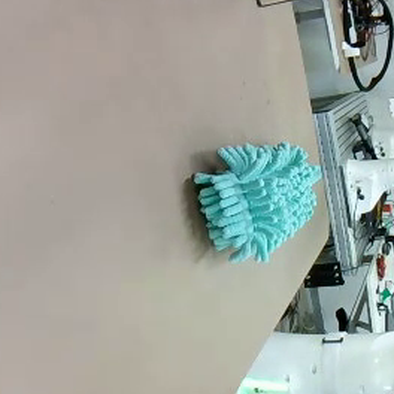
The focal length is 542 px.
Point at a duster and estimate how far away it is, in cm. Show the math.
Location: (256, 202)
Edge pixels: (254, 146), (263, 262)
Apparent span = sqrt((263 - 254)**2 + (262 - 146)**2) = 116 px
Real span ~ 11.1 cm
Depth = focal length * real span / apparent span = 542 * 11.1 / 116 = 51.9 cm
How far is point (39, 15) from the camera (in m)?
0.30
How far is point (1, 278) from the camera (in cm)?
27.1
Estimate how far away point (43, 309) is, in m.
0.30
